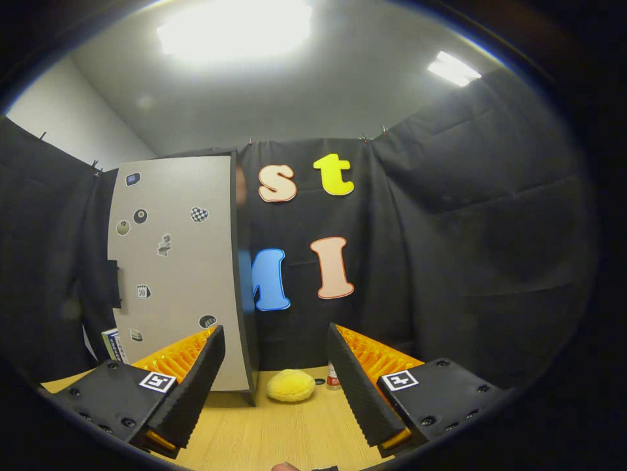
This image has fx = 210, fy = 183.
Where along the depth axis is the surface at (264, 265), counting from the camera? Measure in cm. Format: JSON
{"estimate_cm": 99.0}
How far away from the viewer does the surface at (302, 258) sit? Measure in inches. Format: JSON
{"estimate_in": 41.5}
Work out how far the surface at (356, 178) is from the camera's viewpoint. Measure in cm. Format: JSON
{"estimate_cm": 116.6}
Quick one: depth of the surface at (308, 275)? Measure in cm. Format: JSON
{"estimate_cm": 103.5}
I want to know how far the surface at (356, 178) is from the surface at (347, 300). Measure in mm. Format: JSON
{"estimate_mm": 755}
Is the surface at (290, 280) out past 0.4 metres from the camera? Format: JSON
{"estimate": true}
